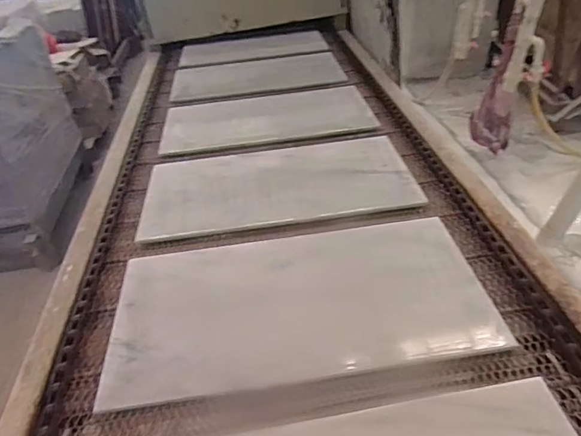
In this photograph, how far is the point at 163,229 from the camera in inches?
34.82

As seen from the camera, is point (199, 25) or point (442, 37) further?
point (442, 37)

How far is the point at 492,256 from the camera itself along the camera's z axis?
2.562 feet

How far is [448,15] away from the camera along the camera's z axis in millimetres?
2495

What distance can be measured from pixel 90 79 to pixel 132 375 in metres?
2.114

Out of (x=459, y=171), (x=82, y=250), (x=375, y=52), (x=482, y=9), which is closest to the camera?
(x=82, y=250)

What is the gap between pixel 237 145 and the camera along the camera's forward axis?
3.837 ft

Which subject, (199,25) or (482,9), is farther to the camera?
(482,9)

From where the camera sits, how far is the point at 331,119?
1.235 meters

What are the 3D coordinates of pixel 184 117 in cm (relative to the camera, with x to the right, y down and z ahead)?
(-30.0, -28.4, 124.9)

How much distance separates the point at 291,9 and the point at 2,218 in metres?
1.365

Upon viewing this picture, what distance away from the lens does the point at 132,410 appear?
1.999 feet

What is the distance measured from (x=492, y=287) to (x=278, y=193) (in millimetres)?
453

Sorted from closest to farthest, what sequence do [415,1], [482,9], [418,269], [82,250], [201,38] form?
[418,269], [82,250], [201,38], [482,9], [415,1]

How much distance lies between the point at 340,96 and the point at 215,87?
1.391 feet

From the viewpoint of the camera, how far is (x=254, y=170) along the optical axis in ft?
3.343

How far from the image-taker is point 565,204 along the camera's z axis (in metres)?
1.528

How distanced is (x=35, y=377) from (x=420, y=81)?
2587 millimetres

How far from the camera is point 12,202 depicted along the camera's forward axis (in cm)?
163.6

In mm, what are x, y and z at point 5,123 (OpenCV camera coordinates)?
(-1002, -331, 1547)

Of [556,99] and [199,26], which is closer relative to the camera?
[199,26]

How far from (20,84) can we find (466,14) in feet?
6.547

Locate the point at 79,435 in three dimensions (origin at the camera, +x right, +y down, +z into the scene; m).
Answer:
(-0.282, 0.291, 0.590)
